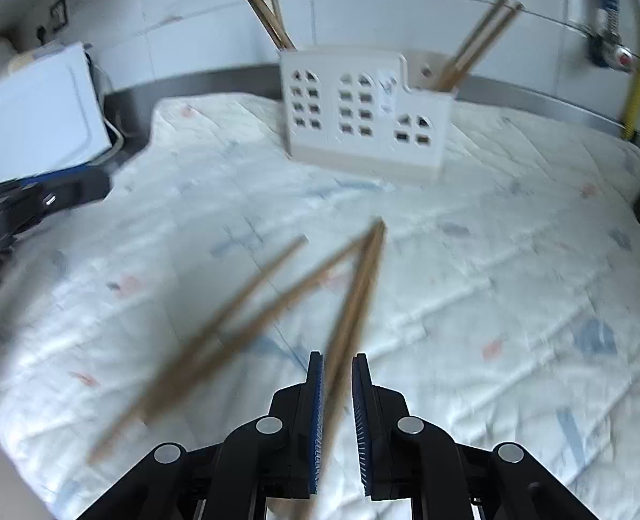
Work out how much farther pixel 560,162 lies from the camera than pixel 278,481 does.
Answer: 271mm
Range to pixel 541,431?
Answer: 139mm
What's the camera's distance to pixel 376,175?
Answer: 360mm
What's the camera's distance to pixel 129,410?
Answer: 169mm
